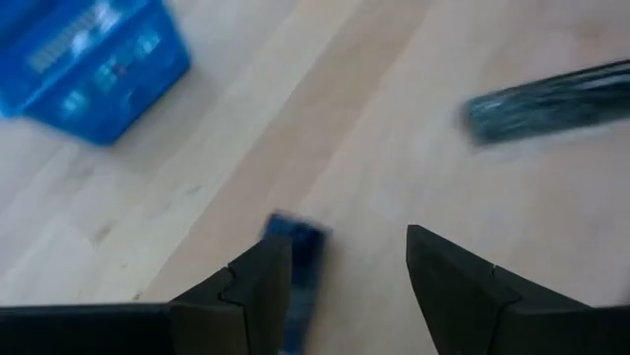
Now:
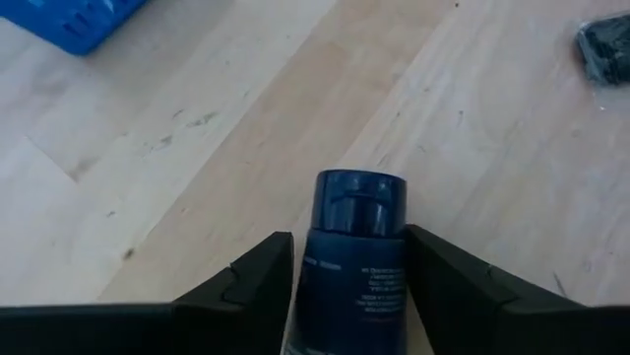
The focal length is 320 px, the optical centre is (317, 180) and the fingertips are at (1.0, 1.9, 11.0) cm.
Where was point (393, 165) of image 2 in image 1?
[330, 216]
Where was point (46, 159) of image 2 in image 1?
[75, 228]
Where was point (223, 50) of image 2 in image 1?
[210, 137]
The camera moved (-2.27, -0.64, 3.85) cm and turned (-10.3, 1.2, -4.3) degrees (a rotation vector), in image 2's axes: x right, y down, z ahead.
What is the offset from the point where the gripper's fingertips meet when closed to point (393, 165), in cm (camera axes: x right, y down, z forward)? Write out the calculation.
Match in image 1: (330, 216)
Lens distortion: small
Without the rotation = (330, 216) rotated by (10.3, -1.2, 4.3) degrees = (323, 159)
Disparity in x = 323 - 393 = -70 px
Pixels from centre = 323 - 317 = 6 px
Depth = (focal length * move right - pixels from centre * move ahead) / disparity = (320 * (-2.27) - 6 * 3.85) / (-70) = (-726.4 - 23.1) / (-70) = -749.5 / (-70) = 10.7 cm
Right of the camera = (x - centre x) * depth / focal length = (393 - 317) * 10.7 / 320 = 2.5 cm
Down from the camera = (y - centre y) * depth / focal length = (165 - 180) * 10.7 / 320 = -0.5 cm
From the fingertips = (right, down, depth) - fingertips = (2.5, -0.5, 10.7) - (1.0, 1.9, 11.0) = (1.5, -2.4, -0.3) cm
Between the fingers? no
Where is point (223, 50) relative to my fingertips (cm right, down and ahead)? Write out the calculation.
Match in image 1: (210, 137)
Lens distortion: small
Without the rotation = (210, 137) rotated by (10.3, -1.2, 4.3) degrees = (203, 67)
Disparity in x = 203 - 223 = -20 px
Pixels from centre = 203 - 317 = -114 px
Depth = (focal length * move right - pixels from centre * move ahead) / disparity = (320 * (-2.27) - (-114) * 3.85) / (-20) = (-726.4 - (-438.9)) / (-20) = -287.5 / (-20) = 14.4 cm
Right of the camera = (x - centre x) * depth / focal length = (223 - 317) * 14.4 / 320 = -4.2 cm
Down from the camera = (y - centre y) * depth / focal length = (50 - 180) * 14.4 / 320 = -5.8 cm
From the fingertips = (right, down, depth) - fingertips = (-4.2, -5.8, 14.4) - (1.0, 1.9, 11.0) = (-5.2, -7.7, 3.4) cm
Between the fingers? no
